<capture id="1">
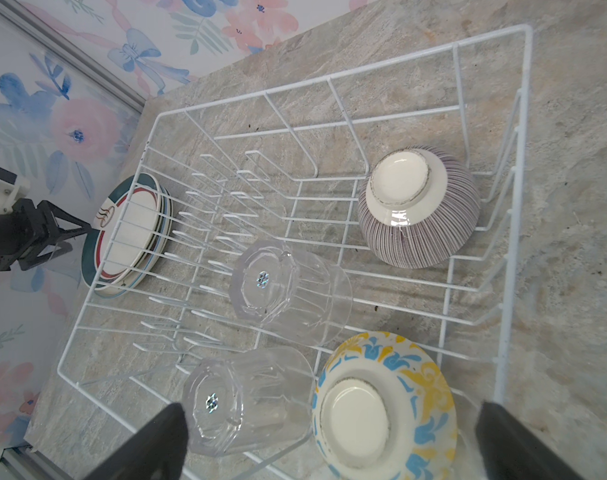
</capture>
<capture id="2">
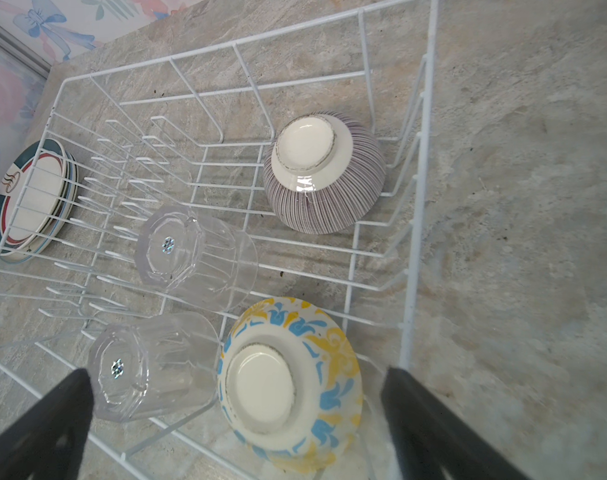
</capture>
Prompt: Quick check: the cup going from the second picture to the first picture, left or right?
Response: right

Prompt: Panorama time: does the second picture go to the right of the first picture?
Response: yes

